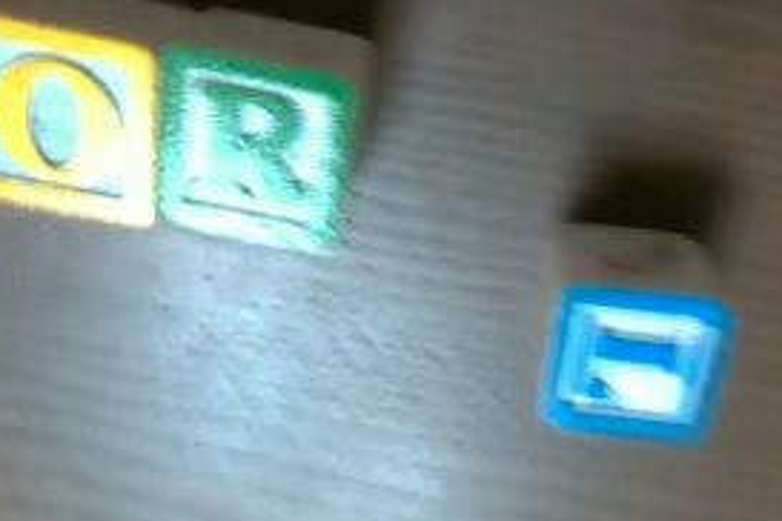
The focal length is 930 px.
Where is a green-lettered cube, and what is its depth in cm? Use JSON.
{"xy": [264, 90], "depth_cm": 14.4}
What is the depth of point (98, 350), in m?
0.201
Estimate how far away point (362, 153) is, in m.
0.180
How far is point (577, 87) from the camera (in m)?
0.175
